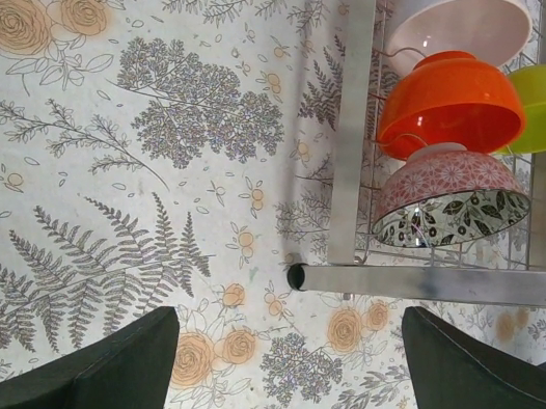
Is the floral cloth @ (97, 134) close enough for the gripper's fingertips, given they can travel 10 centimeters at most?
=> No.
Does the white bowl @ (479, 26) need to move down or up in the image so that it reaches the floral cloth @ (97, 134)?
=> Down.
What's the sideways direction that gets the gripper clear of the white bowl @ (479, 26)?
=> Left.
